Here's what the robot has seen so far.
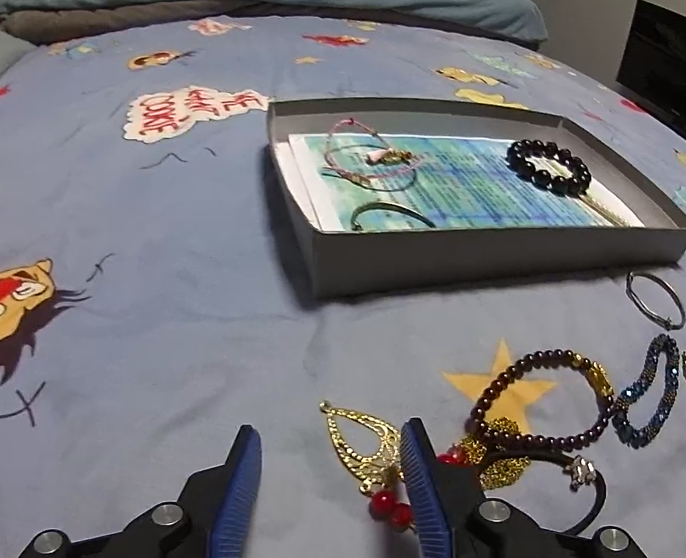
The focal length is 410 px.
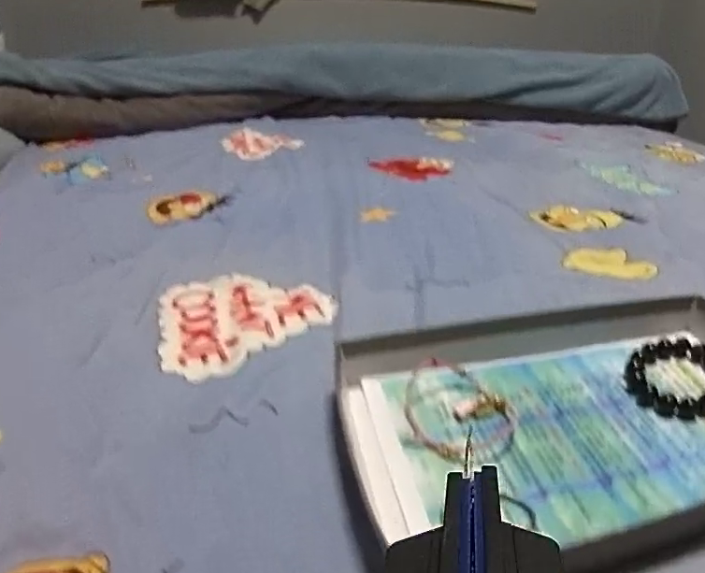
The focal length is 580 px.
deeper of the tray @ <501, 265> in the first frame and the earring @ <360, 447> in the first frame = tray
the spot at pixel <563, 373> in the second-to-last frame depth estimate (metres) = 0.17
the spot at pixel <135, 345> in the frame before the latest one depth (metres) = 0.15
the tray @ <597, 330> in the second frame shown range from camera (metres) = 0.40
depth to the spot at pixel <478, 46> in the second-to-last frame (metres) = 0.91
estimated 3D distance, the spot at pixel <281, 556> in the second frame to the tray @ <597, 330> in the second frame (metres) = 0.28
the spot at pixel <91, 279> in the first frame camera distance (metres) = 0.19
